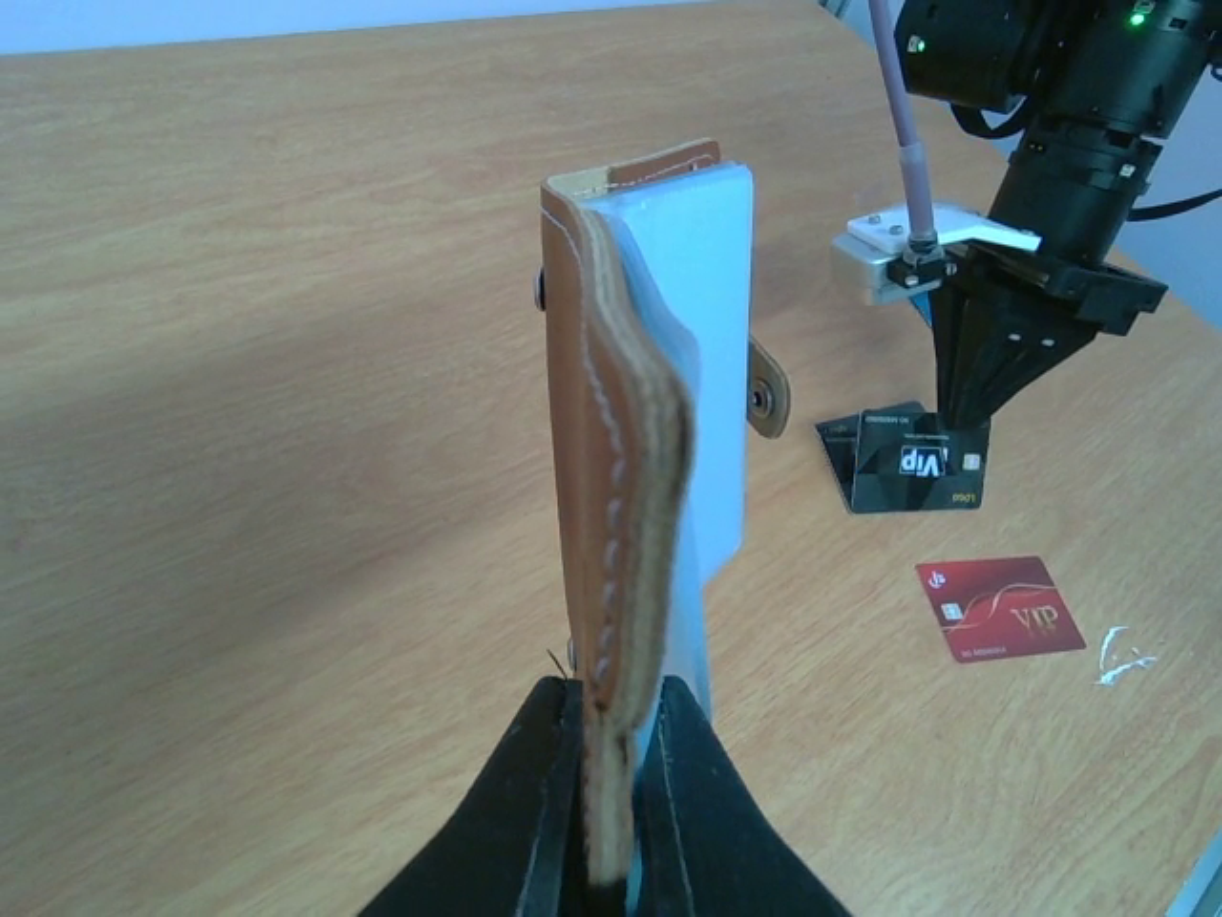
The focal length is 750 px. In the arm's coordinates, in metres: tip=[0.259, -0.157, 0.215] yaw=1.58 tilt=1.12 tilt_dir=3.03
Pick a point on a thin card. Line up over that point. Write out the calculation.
Thin card: at (999, 610)
Where the gripper would land: (609, 717)
Gap right in the image ≈ 0.260 m
Gap up in the image ≈ 0.142 m
Image right, in the arm's axes = (cos(yaw), sin(yaw)) = (cos(1.58), sin(1.58)) = (-0.009, 1.000)
Image up, in the arm's axes = (-sin(yaw), cos(yaw)) = (-1.000, -0.009)
Move = gap right × image right + gap up × image up = 0.260 × (-0.009, 1.000) + 0.142 × (-1.000, -0.009) = (-0.144, 0.259) m
New position = tip + move = (0.259, -0.157) + (-0.144, 0.259) = (0.115, 0.102) m
Length of the move = √((-0.144)² + 0.259²) = 0.296 m
Lined up already (within 0.02 m)? 0.296 ≥ 0.02, so no
